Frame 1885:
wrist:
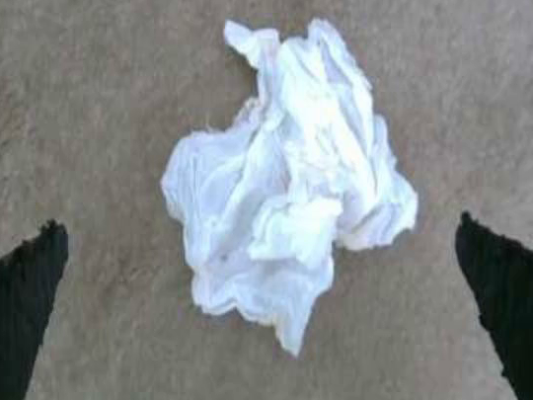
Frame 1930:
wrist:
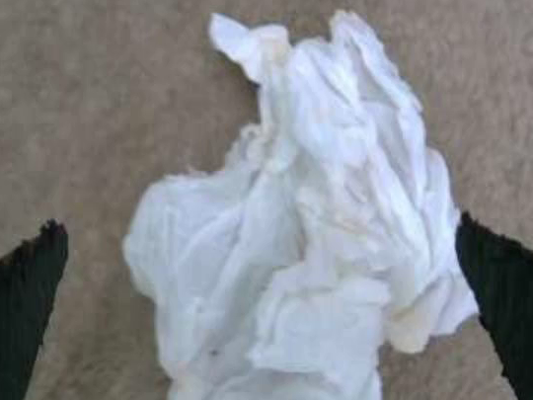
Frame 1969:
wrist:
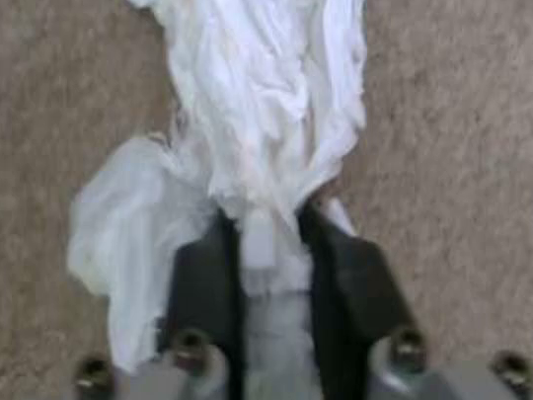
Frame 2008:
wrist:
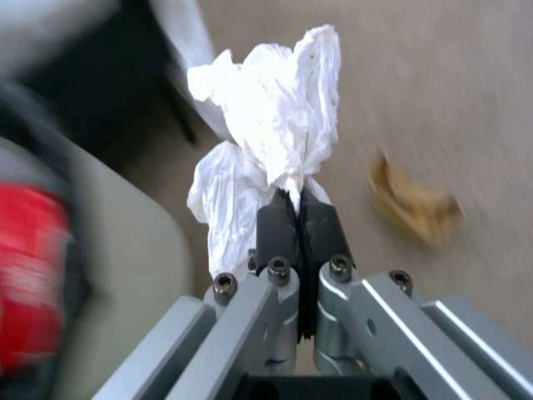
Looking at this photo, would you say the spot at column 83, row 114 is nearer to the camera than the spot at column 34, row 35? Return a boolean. false
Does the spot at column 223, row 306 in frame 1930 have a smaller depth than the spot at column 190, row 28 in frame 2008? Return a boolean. true
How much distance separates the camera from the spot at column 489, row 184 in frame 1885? 22.3cm
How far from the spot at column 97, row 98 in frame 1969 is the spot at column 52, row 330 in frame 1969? 4.5cm
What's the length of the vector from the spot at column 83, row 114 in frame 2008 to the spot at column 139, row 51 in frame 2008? 13.7cm
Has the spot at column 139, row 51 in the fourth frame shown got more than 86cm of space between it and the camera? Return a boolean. false
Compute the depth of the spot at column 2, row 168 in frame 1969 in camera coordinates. 11.5cm
